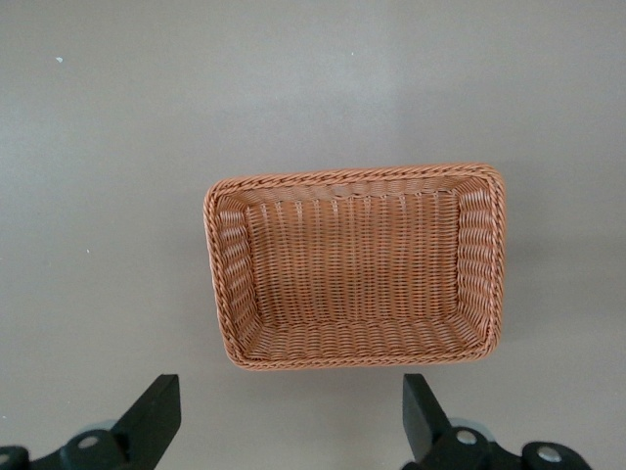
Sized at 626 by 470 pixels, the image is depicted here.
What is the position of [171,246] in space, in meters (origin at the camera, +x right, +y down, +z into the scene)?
(-0.191, 0.009, 0.500)

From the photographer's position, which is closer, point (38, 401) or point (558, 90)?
point (558, 90)

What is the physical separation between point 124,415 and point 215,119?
406 millimetres

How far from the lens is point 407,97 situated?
451 mm

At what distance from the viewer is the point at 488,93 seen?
446 millimetres

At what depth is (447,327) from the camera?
0.490 m

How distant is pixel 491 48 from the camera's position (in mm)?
436

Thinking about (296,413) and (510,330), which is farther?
(296,413)

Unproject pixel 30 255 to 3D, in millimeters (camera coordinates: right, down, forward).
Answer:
(-388, 21, 511)

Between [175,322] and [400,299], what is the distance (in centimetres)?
30.8

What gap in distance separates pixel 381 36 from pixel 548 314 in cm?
41.2

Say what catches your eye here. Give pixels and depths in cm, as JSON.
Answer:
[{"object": "brown basket", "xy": [222, 295], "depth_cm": 45.4}]

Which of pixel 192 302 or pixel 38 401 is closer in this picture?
pixel 192 302

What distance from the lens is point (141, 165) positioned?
0.480 m

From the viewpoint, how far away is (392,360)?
1.498 feet

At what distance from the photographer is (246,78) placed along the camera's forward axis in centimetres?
45.4

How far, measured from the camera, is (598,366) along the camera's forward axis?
511 millimetres

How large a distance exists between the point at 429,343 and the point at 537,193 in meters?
0.229
